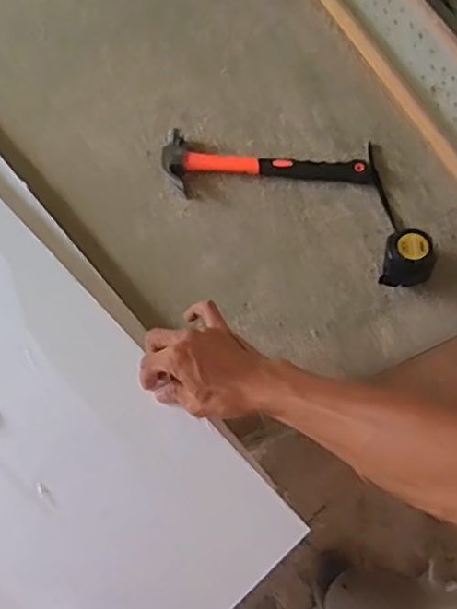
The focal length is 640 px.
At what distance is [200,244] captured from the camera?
2.546 feet

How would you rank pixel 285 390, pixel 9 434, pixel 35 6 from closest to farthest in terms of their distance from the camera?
pixel 285 390
pixel 9 434
pixel 35 6

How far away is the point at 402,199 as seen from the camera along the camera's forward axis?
2.584 ft

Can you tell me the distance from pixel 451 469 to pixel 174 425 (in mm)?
299

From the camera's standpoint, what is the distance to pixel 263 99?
0.874 m

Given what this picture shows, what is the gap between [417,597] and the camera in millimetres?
661

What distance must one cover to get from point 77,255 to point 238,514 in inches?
13.74

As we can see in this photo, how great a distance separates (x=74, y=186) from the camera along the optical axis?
0.824m

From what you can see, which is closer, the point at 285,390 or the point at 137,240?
the point at 285,390

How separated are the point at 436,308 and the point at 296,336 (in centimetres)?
16.6

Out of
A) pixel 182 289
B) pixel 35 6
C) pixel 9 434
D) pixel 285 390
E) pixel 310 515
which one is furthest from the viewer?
pixel 310 515

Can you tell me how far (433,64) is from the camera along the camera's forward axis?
860 millimetres

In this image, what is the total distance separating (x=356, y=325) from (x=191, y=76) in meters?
0.441

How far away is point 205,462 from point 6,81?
620 millimetres

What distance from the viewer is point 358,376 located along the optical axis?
692 millimetres

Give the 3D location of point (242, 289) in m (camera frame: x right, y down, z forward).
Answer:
(0.018, -0.016, 0.748)

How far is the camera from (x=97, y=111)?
88.9 centimetres

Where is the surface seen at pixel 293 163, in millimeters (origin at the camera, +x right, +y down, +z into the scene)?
(84, -178, 815)

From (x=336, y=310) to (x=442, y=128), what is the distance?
0.960ft

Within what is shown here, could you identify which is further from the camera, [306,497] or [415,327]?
[306,497]

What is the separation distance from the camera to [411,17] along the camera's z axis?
89.8 centimetres

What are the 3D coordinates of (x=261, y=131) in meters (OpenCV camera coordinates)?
(0.045, -0.227, 0.848)

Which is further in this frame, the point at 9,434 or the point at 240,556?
the point at 9,434
